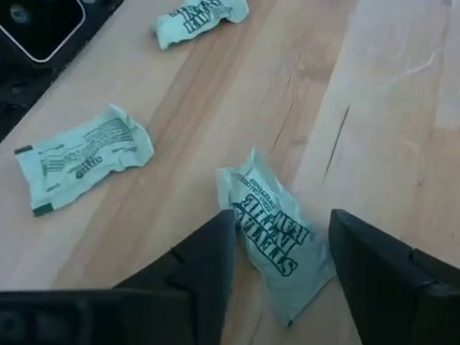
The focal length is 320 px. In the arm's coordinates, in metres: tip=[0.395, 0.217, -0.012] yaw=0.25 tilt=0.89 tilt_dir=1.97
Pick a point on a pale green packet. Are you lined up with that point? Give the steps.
Pale green packet: at (288, 254)
Spot straight below the gripper: (290, 227)
Error right in the image ~ -0.001 m
Error up in the image ~ -0.009 m
Image right, in the arm's axes = (cos(yaw), sin(yaw)) = (cos(0.25), sin(0.25)) = (0.969, 0.247)
Image up, in the arm's axes = (-sin(yaw), cos(yaw)) = (-0.247, 0.969)
Move = error right * image right + error up * image up = -0.001 * (0.969, 0.247) + (-0.009) * (-0.247, 0.969) = (0.001, -0.009) m
Target = tip + move = (0.395, 0.217) + (0.001, -0.009) = (0.396, 0.208) m
Length of the move = sqrt(0.001**2 + (-0.009)**2) = 0.009 m
Lined up (within 0.02 m)? 0.009 < 0.02, so yes
